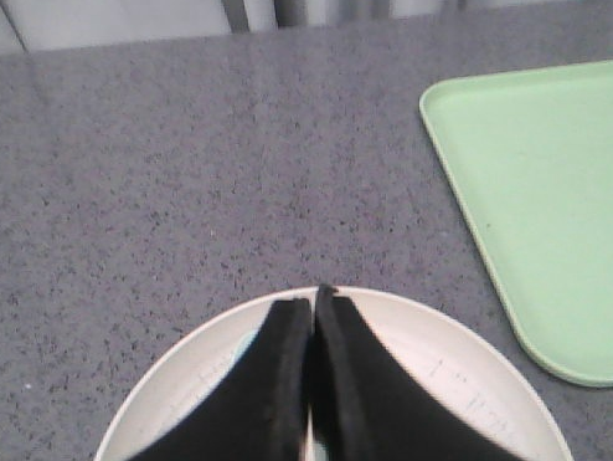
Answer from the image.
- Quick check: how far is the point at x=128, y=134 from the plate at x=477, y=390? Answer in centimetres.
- 31.7 cm
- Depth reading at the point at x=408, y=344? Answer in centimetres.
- 31.1 cm
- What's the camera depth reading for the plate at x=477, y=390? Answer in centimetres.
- 29.2 cm
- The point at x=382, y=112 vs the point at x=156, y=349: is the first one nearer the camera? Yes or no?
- no
